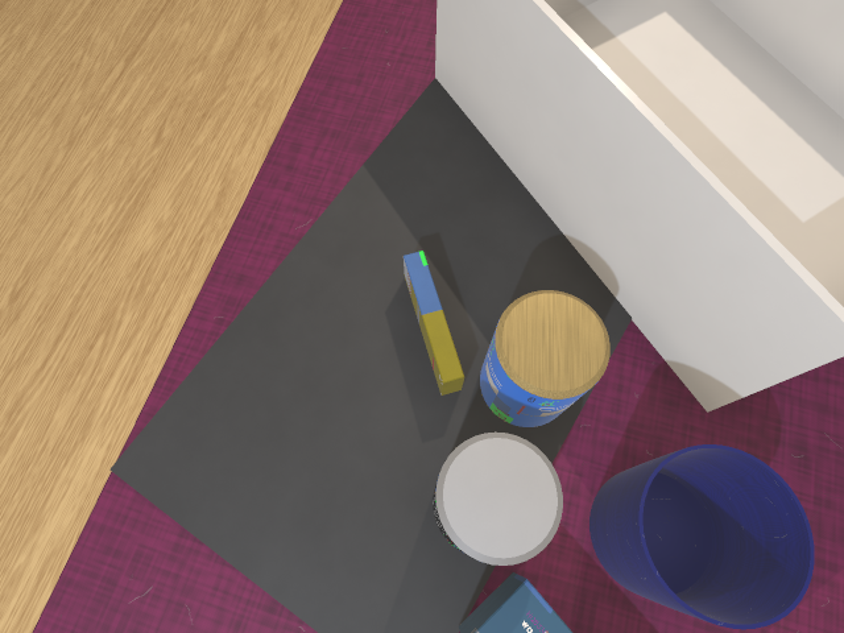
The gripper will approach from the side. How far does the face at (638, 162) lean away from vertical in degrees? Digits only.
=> 0
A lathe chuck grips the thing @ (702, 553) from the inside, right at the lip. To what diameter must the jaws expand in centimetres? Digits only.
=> 9.3
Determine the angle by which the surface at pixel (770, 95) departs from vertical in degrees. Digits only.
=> 90
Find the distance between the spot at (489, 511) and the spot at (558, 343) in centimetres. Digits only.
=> 11.1
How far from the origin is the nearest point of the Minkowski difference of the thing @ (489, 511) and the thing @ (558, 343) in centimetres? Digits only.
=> 2.8
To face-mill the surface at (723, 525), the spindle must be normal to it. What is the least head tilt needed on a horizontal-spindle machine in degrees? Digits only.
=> 2
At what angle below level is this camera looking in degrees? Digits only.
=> 69
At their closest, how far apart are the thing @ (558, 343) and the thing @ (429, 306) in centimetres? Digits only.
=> 1.5
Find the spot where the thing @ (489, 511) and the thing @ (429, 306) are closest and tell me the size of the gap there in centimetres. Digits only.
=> 5.2
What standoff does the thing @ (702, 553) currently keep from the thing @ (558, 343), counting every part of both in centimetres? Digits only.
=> 5.8
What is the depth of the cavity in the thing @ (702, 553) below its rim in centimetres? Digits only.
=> 10.8
